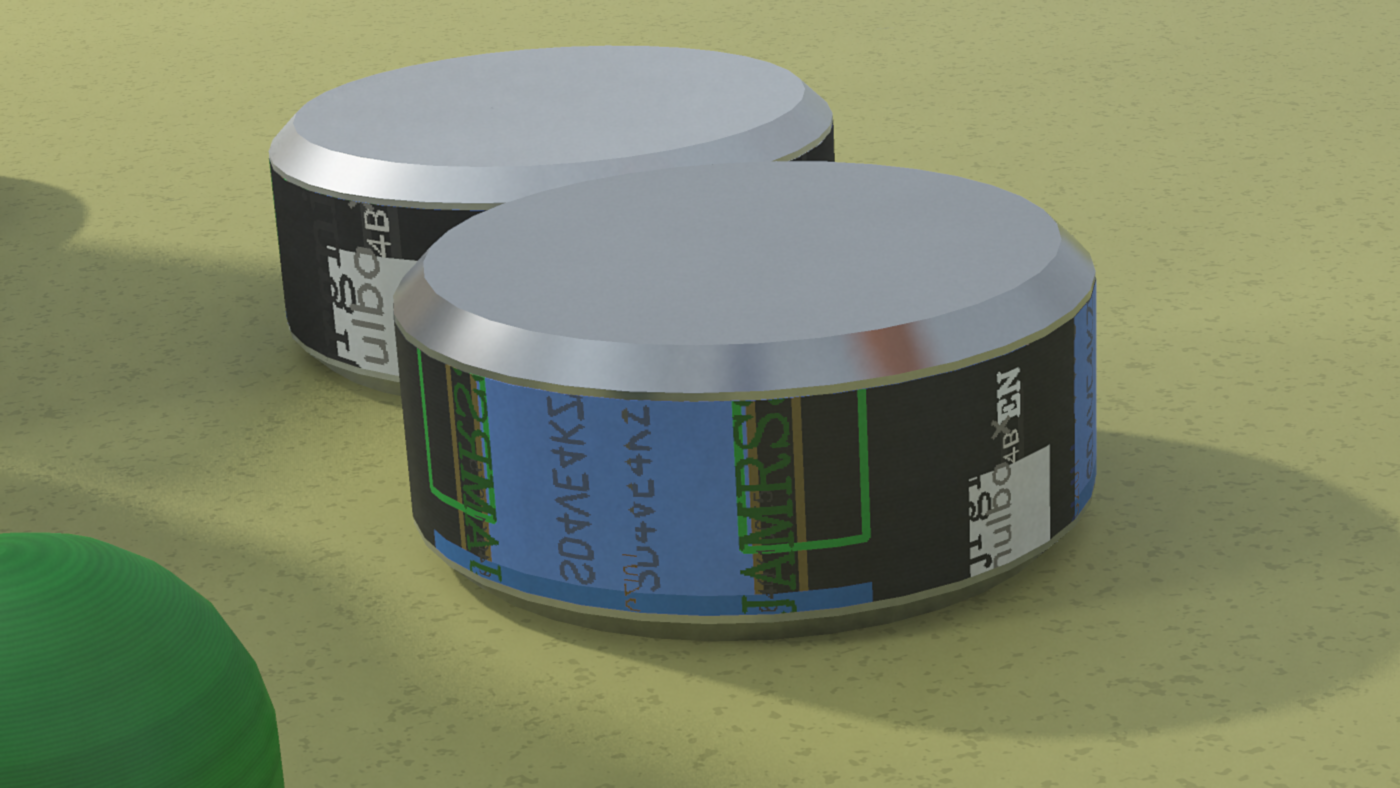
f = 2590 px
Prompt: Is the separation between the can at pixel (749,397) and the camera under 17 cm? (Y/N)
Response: N.

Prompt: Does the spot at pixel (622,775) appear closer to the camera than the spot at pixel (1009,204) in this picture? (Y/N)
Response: Y.

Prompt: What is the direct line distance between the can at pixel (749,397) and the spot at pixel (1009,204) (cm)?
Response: Around 6.3 cm.

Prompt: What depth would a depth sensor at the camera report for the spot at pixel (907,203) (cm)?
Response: Around 32.6 cm.

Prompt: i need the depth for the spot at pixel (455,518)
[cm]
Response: Around 29.9 cm.

